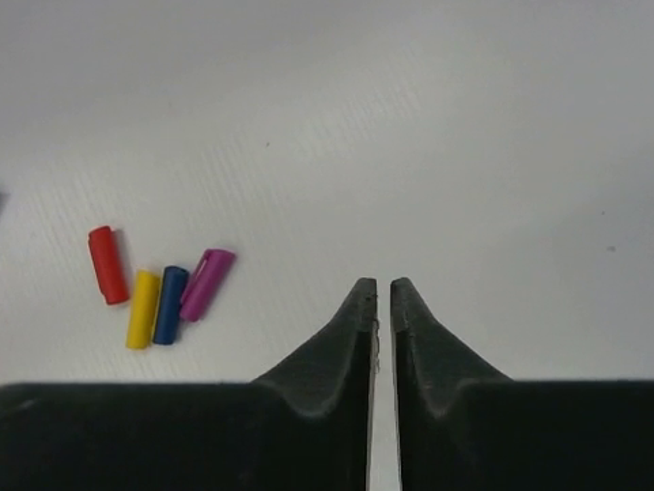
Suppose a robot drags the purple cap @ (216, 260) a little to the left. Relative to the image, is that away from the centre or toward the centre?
away from the centre

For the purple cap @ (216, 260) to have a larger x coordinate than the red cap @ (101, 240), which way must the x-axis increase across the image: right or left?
right

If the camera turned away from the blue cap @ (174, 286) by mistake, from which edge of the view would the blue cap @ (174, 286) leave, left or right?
left

